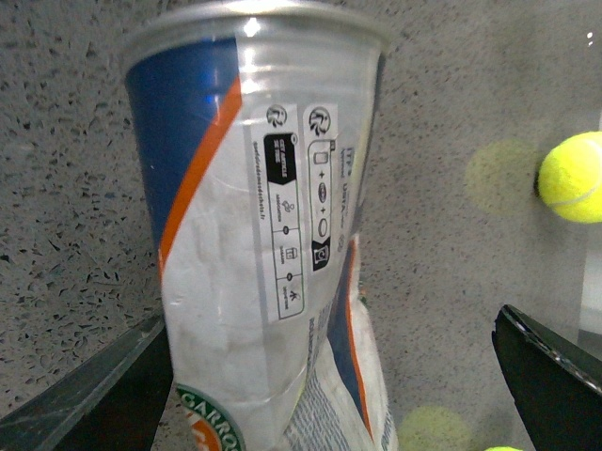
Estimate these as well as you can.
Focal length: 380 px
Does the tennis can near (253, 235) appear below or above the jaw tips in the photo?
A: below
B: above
B
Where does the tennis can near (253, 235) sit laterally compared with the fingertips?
Left: 1.6 cm.
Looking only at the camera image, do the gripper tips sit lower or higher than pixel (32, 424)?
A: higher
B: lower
A
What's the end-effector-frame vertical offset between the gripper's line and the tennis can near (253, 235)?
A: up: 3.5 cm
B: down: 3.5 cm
A
